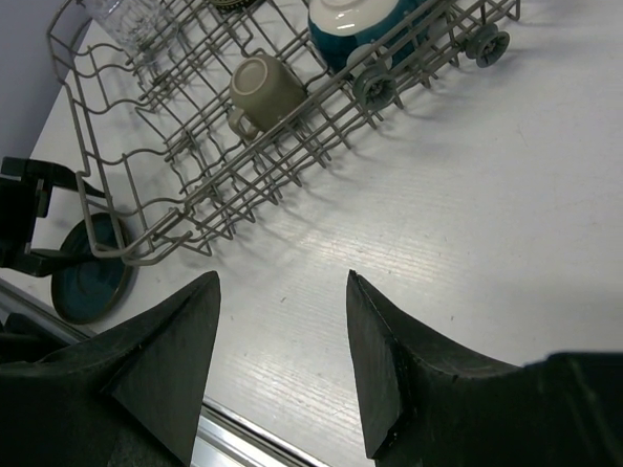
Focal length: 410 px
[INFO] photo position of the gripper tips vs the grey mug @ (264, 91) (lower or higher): lower
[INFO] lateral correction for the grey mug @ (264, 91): left
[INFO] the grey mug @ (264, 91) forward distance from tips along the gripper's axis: 0.264 m
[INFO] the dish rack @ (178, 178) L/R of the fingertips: left
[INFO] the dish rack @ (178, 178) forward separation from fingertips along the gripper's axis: 0.283 m
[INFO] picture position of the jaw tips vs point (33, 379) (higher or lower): higher
